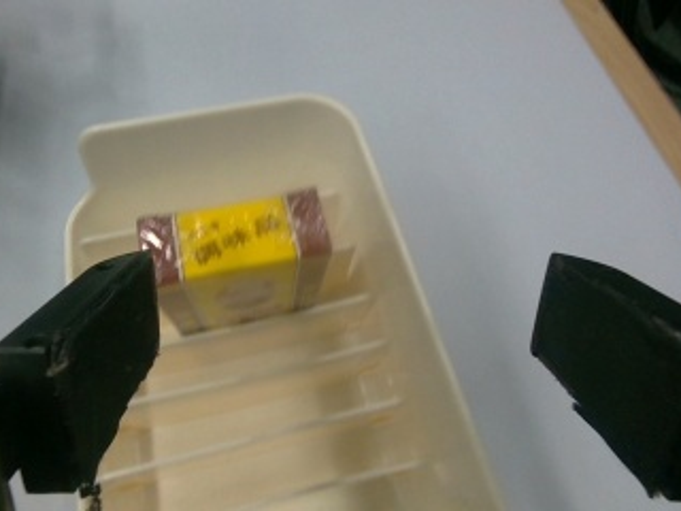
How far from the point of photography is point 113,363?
7.2 cm

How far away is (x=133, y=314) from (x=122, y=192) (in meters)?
0.167

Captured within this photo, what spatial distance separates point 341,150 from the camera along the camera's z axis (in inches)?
8.62

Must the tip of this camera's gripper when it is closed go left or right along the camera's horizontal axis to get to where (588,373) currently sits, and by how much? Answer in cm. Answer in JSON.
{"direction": "right", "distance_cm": 4.4}

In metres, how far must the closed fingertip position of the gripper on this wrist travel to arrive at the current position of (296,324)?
0.095

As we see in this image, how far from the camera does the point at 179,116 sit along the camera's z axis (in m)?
0.198

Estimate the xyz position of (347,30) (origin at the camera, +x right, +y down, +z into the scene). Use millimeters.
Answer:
(5, -180, 371)

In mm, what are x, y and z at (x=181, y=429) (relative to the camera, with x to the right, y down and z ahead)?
(-81, 88, 229)

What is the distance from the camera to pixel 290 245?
14.4 centimetres

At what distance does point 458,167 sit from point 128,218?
21.7 cm

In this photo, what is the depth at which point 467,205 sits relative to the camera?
31.5cm

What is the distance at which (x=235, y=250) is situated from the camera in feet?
0.460

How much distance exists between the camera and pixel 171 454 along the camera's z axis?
8.78 inches

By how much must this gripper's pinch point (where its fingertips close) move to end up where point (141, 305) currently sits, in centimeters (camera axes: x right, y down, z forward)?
(-3.5, 0.3, -3.1)

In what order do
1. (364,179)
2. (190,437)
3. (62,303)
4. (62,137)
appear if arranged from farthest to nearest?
1. (62,137)
2. (190,437)
3. (364,179)
4. (62,303)

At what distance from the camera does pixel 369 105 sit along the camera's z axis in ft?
1.118

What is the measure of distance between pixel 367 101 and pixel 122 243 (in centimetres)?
21.2

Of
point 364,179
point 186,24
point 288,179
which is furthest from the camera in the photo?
point 186,24

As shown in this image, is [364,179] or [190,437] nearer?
[364,179]

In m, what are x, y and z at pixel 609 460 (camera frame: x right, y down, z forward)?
(0.142, 0.109, 0.257)

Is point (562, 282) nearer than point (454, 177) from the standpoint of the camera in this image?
Yes

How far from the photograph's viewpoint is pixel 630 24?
4.879 feet

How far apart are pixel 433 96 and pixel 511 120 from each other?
60mm

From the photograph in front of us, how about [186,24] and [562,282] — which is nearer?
[562,282]

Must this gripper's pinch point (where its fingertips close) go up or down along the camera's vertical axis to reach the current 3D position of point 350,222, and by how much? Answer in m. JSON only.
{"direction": "up", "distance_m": 0.022}

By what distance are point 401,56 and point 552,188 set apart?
0.496ft

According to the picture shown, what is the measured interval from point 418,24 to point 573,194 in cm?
18.4
